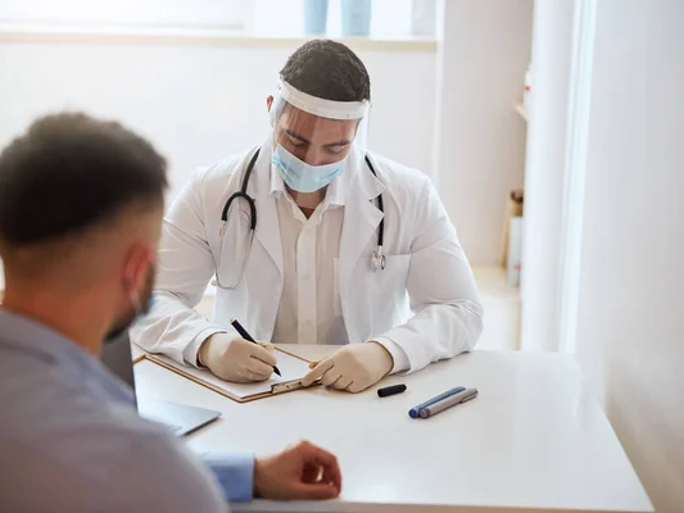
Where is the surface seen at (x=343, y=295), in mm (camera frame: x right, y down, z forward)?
(3, 86, 2154)

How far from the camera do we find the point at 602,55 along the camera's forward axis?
7.92 ft

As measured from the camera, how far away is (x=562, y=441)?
1.57m

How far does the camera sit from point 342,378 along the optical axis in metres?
1.75

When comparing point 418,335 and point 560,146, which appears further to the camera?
point 560,146

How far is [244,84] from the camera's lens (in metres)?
3.77

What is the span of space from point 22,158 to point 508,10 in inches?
113

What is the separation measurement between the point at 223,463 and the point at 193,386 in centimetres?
41

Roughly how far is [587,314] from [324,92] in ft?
3.31

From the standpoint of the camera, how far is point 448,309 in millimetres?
2028

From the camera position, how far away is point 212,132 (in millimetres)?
3824

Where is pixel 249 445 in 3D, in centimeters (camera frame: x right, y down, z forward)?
(-15, 30, 154)

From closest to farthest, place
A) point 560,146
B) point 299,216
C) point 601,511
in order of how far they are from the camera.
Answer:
1. point 601,511
2. point 299,216
3. point 560,146

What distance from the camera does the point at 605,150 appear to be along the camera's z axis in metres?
2.35

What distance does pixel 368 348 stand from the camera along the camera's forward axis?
72.0 inches

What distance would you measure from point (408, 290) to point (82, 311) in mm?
1279

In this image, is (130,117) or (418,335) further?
(130,117)

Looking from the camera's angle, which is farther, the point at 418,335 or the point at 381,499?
the point at 418,335

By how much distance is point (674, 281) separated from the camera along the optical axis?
1.78 meters

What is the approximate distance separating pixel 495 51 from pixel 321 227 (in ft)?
5.61

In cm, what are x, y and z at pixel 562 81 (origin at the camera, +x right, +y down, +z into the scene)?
(66, -53, 292)

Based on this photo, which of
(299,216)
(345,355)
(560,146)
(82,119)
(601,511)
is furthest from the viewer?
(560,146)

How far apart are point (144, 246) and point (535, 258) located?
2281 millimetres
